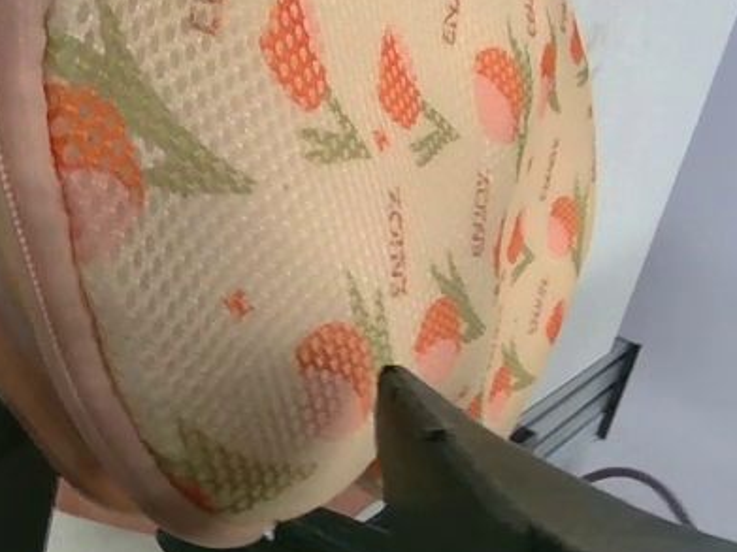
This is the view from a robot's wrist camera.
<question>How far does the camera sit from pixel column 180, row 64?</question>
<answer>Approximately 4.2 inches</answer>
<question>the depth at pixel column 170, row 543?</question>
<answer>Approximately 6.6 inches</answer>
<question>is pixel column 300, row 492 behind pixel column 221, row 8 depth-wise</question>
<answer>Yes</answer>
<question>How much distance separates the camera from pixel column 504, row 511?</question>
<answer>Approximately 3.3 inches</answer>
<question>Of pixel column 368, row 164 and pixel column 108, row 228, which one is farther from the camera?</question>
<answer>Pixel column 368, row 164</answer>
<question>Distance of pixel column 300, row 492 relative to pixel column 108, row 228?</question>
<answer>Approximately 2.5 inches</answer>
